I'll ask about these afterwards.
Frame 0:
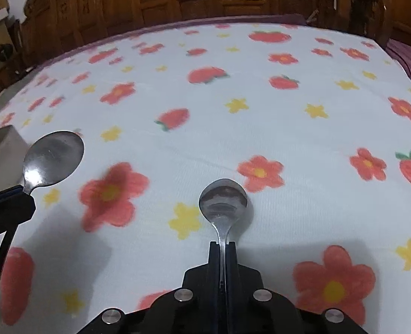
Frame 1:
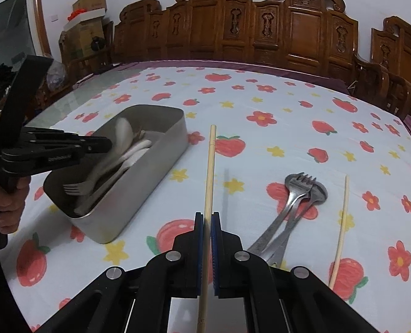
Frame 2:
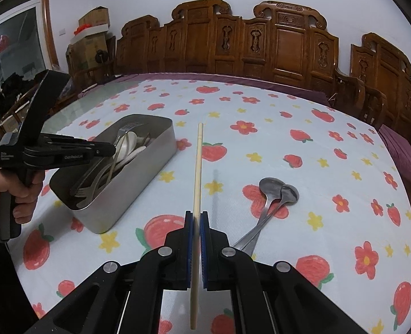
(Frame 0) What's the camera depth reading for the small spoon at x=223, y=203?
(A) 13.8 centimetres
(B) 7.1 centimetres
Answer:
A
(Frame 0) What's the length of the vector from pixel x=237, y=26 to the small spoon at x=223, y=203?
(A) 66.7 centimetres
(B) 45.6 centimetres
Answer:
B
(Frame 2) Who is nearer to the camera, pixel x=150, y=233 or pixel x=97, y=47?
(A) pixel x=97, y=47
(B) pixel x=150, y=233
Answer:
B
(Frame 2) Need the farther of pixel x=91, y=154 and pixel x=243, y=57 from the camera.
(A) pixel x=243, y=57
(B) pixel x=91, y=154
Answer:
A
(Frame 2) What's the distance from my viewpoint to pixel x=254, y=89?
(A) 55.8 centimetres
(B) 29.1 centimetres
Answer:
A
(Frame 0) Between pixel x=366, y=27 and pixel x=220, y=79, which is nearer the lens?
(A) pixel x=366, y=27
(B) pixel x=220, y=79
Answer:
B
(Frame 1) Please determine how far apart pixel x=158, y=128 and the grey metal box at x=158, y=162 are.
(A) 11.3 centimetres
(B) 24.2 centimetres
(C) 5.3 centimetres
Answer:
A
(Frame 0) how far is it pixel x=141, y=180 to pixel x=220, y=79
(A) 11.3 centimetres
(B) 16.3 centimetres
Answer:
B
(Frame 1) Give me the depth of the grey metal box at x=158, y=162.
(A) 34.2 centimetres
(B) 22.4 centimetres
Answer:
B
